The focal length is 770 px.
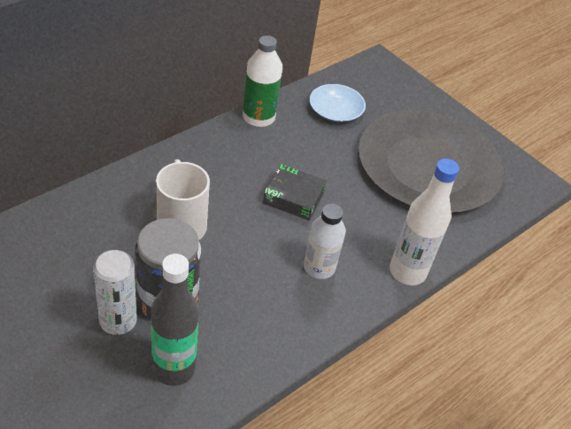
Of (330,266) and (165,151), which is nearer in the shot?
(330,266)

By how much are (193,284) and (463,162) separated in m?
0.59

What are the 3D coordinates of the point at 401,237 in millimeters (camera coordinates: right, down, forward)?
(174, 34, 1162)

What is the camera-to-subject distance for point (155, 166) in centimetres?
131.3

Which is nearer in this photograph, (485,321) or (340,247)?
(340,247)

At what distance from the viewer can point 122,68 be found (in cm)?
146.1

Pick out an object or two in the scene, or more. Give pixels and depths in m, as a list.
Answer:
- bottle (262, 84): 1.339 m
- box (294, 191): 1.270 m
- bowl (337, 103): 1.474 m

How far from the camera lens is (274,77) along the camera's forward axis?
52.55 inches

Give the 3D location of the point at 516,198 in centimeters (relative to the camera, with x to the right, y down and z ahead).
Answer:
(40.4, -2.7, 136.1)

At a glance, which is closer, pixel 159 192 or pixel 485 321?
pixel 159 192

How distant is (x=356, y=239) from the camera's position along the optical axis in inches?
49.40

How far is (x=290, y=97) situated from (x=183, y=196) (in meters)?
0.36

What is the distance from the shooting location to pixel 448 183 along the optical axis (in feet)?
3.47

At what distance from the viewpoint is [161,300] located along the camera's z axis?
927 millimetres

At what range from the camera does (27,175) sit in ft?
4.84

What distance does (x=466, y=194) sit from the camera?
1340 mm

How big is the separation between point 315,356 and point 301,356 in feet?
0.07

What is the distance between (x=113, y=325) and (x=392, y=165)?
1.922 ft
